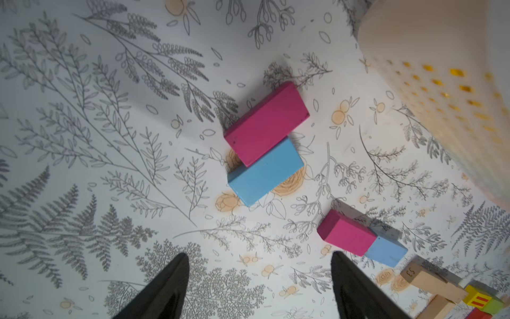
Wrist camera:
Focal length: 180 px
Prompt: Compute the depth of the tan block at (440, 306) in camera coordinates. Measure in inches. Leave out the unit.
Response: 11.4

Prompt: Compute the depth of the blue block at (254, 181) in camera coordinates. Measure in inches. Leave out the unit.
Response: 5.6

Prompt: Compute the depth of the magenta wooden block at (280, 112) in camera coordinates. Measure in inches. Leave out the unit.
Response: 5.0

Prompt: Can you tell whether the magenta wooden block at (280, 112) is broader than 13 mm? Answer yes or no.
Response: Yes

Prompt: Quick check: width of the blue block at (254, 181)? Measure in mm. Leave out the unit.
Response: 26

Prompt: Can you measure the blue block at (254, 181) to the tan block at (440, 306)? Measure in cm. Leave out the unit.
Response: 39.2

